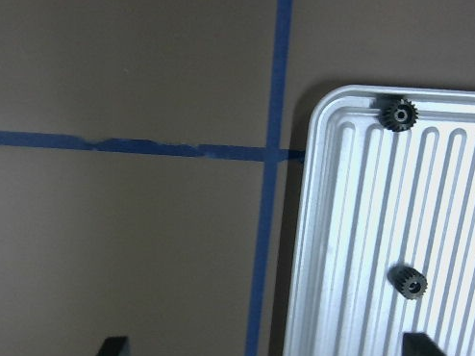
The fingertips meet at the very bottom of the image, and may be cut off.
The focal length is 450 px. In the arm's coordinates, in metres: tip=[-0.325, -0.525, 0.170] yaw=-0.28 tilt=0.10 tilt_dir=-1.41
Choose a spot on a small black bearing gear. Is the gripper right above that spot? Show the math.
Small black bearing gear: pixel (397, 115)
Where the gripper would land: (236, 217)
Gap right in the picture ~ 0.111 m
Gap up in the picture ~ 0.071 m
Picture right, in the arm's axes = (cos(yaw), sin(yaw)) = (cos(-0.28), sin(-0.28)) = (0.961, -0.276)
Picture up, in the arm's axes = (-sin(yaw), cos(yaw)) = (0.276, 0.961)
Move = gap right * picture right + gap up * picture up = 0.111 * (0.961, -0.276) + 0.071 * (0.276, 0.961) = (0.126, 0.038) m
Goal = tip + move = (-0.325, -0.525) + (0.126, 0.038) = (-0.199, -0.487) m
Length of the move = sqrt(0.126**2 + 0.038**2) = 0.132 m
Lined up (within 0.02 m)? 0.132 >= 0.02, so no
